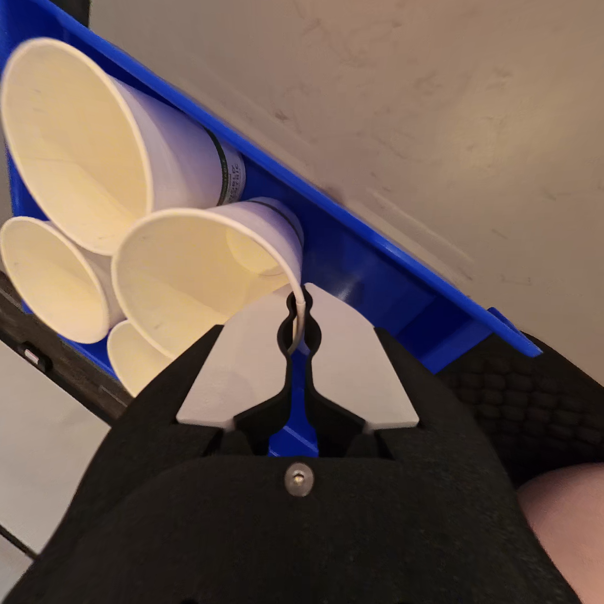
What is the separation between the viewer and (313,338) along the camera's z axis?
100mm

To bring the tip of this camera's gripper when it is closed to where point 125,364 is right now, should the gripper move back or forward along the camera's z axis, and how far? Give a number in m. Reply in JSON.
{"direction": "forward", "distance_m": 0.043}

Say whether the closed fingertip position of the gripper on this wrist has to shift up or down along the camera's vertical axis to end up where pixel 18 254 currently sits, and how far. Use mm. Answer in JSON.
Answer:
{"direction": "up", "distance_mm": 25}

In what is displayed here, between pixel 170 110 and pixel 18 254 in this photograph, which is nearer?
pixel 170 110

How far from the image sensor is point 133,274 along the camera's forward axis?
11.6cm

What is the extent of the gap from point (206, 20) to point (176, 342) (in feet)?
0.73

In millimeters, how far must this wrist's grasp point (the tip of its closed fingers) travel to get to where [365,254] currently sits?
87

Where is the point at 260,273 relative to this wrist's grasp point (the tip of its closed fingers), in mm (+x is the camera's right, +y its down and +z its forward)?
(-26, -10, 15)

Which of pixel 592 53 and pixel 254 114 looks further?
pixel 254 114

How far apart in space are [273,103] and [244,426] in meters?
0.21

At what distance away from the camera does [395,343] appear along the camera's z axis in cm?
8.9

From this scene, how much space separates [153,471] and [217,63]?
250 millimetres

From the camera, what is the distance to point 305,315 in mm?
121

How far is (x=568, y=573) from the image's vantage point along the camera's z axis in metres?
0.17

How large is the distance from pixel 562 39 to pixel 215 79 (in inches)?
8.29

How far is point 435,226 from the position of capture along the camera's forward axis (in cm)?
18.4

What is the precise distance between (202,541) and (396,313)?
204mm

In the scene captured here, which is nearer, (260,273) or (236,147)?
(236,147)

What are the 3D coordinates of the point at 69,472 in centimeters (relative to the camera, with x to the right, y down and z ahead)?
(-166.7, 122.4, 182.1)

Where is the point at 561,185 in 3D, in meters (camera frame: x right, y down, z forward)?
(0.158, -0.071, 0.154)

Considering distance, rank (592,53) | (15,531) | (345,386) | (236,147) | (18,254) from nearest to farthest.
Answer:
(345,386) → (236,147) → (592,53) → (18,254) → (15,531)

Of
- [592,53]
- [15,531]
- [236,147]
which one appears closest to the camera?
[236,147]

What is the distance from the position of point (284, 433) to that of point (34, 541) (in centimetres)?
247.3

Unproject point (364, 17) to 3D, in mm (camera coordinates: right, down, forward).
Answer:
(37, -170, 151)

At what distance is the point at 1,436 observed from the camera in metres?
1.77

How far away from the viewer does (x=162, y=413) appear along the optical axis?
0.07 metres

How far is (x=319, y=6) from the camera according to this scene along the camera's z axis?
0.509 feet
